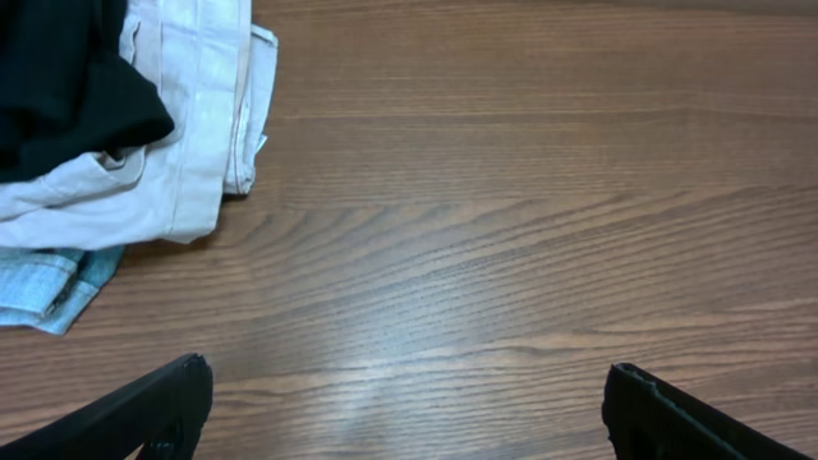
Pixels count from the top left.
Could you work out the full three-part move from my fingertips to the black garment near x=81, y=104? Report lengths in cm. Left 17.9 centimetres / up 3.6 centimetres / forward 16.0 centimetres
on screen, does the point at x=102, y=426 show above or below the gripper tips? Below
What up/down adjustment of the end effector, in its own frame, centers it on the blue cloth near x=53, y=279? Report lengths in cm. Down 5.7 centimetres
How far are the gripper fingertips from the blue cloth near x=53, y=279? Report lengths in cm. 25.0 centimetres
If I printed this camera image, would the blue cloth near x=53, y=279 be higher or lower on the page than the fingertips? Higher
